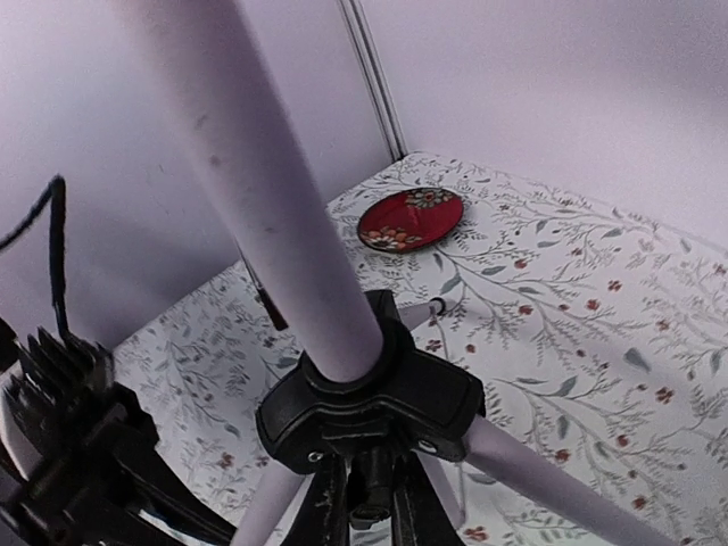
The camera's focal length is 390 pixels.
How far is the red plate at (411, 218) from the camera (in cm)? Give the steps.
Real span ≈ 15.7 cm
Opposite edges: (360, 236), (462, 202)
Span in pixels = sqrt((462 - 360)^2 + (236 - 202)^2) = 108 px
Depth = focal length * real span / span in pixels = 390 * 15.7 / 108 = 56.7 cm
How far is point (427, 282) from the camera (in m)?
0.466
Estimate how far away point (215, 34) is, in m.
0.046
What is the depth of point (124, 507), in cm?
13.6
